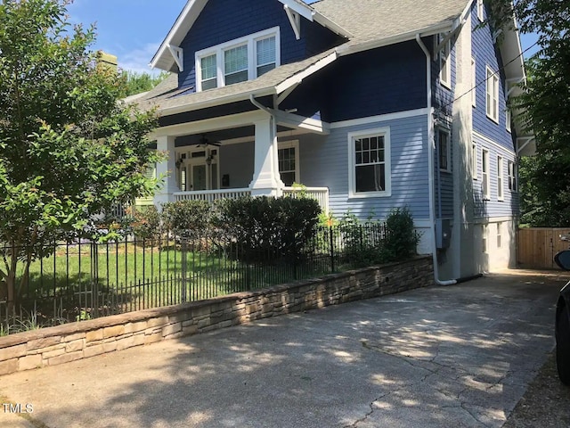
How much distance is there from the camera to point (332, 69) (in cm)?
1379

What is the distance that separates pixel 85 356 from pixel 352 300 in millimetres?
5685

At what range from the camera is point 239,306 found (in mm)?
7012

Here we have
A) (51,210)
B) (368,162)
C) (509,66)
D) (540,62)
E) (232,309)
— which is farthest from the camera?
(509,66)

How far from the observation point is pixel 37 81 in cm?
542

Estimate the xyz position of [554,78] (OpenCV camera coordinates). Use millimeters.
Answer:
(6156, -3083, 10594)

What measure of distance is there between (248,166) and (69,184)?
11106 mm

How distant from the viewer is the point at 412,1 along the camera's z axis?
1478 cm

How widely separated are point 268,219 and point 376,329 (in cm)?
336

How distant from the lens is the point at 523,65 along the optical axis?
60.8 ft

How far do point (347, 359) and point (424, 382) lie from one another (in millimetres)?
965

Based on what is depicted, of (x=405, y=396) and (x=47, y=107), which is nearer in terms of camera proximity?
(x=405, y=396)

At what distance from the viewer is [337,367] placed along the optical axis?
198 inches

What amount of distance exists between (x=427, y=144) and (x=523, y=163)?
2222 centimetres

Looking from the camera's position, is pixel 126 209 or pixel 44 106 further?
pixel 126 209

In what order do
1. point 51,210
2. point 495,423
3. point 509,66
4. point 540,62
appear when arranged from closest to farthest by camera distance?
point 495,423 → point 51,210 → point 540,62 → point 509,66

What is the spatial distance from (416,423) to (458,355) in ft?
7.35

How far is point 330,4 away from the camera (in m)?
17.7

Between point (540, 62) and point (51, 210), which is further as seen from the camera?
point (540, 62)

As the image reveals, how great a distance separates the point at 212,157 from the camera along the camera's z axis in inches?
663

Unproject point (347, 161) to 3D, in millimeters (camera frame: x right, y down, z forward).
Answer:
(1848, -1534, 13648)

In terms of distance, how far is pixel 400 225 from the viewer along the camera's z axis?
11.8 meters

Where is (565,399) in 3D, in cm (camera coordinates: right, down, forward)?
(260, 171, 429)
